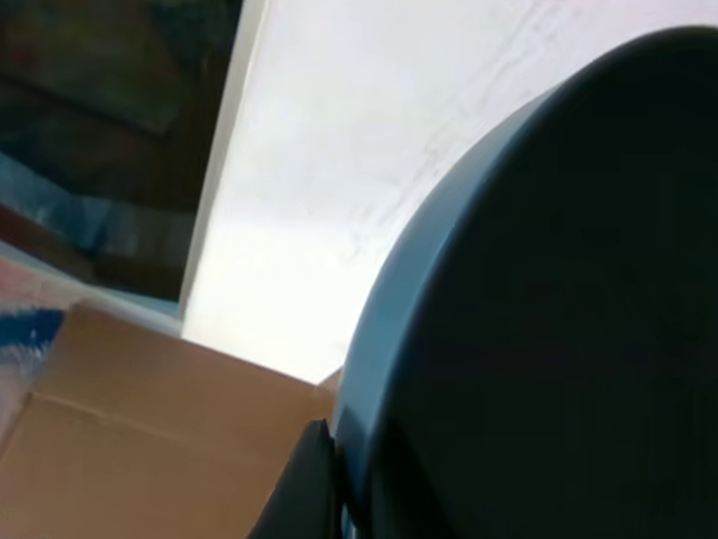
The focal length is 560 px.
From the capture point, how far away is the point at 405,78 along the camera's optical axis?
519 mm

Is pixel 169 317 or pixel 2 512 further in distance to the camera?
pixel 169 317

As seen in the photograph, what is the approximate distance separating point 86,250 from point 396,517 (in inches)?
48.32

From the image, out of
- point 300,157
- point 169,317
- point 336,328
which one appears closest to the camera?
point 300,157

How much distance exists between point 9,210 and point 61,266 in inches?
8.29

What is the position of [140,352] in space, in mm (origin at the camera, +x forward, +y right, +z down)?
(1288, -510, 193)

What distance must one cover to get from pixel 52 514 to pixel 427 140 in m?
1.063

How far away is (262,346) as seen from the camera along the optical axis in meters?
1.265

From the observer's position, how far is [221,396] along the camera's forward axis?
131.5cm

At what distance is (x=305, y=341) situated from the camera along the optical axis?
1.162 meters

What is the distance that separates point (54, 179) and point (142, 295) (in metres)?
0.410

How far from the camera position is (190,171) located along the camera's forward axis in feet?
2.683

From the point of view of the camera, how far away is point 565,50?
45.9 centimetres

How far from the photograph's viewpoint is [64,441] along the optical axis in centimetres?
115.7

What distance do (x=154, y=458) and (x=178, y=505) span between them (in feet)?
0.366

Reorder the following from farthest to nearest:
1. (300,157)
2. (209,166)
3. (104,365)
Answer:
(104,365) > (209,166) > (300,157)

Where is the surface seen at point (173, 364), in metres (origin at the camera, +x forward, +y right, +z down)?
(1.304, -0.438, 0.223)

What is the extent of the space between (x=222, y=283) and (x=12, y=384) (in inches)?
22.14

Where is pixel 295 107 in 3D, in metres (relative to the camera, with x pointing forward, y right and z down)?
(0.585, -0.067, -0.171)

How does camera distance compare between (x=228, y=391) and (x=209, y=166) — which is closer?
(x=209, y=166)

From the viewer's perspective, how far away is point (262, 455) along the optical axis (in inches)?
51.00

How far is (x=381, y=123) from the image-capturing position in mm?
576

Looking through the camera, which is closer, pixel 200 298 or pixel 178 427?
pixel 200 298
